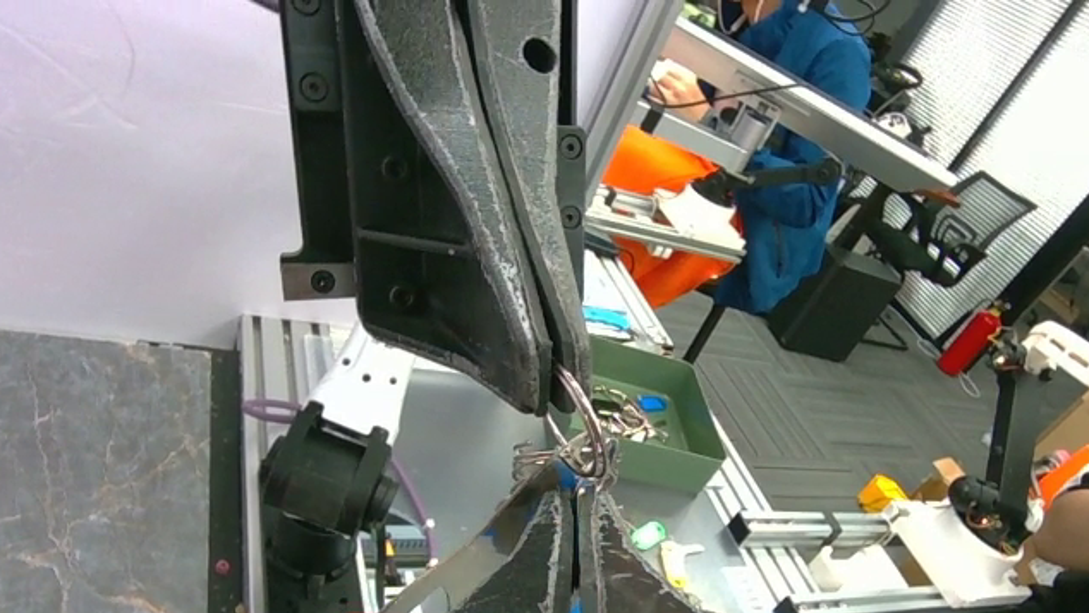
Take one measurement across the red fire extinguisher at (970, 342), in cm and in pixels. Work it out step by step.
True span ≈ 44.5 cm
Edge pixels: (945, 373), (1002, 304)
Span in pixels = sqrt((1002 - 945)^2 + (373 - 304)^2) = 89 px
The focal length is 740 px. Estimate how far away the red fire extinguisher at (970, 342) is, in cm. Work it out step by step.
Depth = focal length * true span / span in pixels = 740 * 44.5 / 89 = 370.0 cm
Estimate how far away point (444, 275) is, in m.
0.165
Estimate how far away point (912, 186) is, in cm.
92.0
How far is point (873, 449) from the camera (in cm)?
285.6
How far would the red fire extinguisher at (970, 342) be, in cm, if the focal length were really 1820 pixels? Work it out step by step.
Depth = focal length * true span / span in pixels = 1820 * 44.5 / 89 = 910.0 cm
